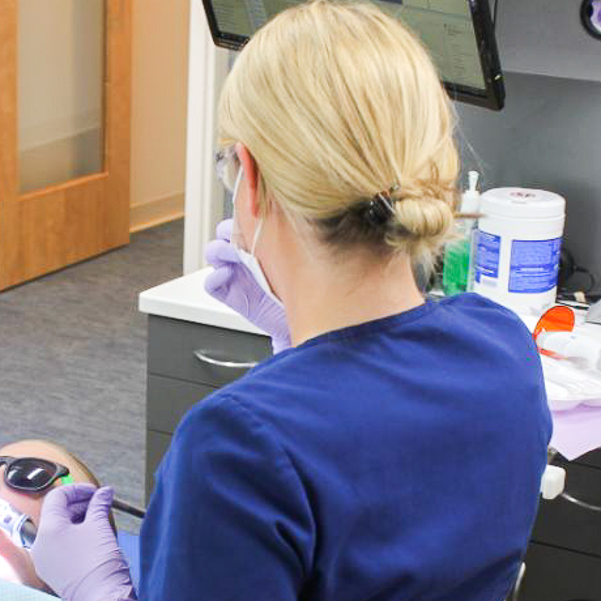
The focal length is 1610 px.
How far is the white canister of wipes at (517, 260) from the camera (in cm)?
233.0
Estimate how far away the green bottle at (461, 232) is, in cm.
241.8
